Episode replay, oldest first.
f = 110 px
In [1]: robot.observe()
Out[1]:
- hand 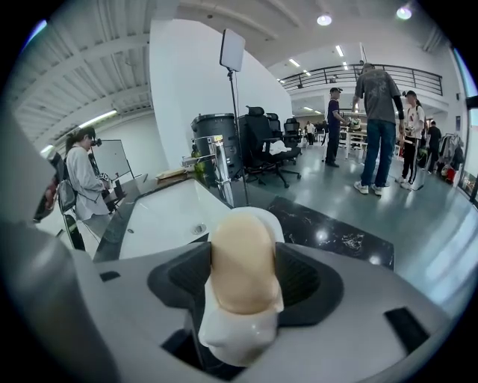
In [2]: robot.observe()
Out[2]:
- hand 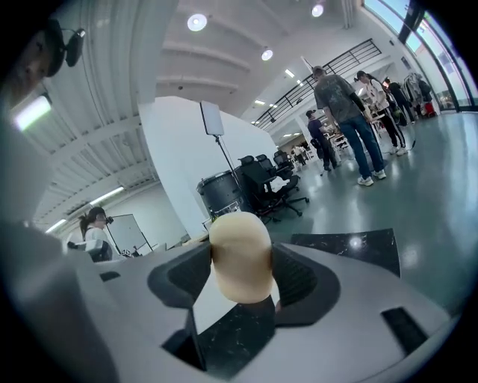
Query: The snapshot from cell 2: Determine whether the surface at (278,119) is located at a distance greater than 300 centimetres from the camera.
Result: Yep
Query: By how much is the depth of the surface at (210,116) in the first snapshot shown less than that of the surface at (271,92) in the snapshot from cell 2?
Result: 374 centimetres
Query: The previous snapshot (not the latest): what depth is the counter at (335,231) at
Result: Around 17 centimetres
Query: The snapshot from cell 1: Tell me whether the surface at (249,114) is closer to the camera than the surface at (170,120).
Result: Nope
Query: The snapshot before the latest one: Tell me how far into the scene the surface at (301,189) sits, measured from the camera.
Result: Around 142 centimetres
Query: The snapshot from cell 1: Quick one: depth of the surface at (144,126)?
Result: Around 302 centimetres
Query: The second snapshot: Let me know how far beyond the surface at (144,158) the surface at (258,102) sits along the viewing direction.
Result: Around 308 centimetres
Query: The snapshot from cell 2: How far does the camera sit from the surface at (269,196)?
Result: Around 171 centimetres
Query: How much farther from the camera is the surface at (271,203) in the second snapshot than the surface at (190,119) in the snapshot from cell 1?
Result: 91 centimetres
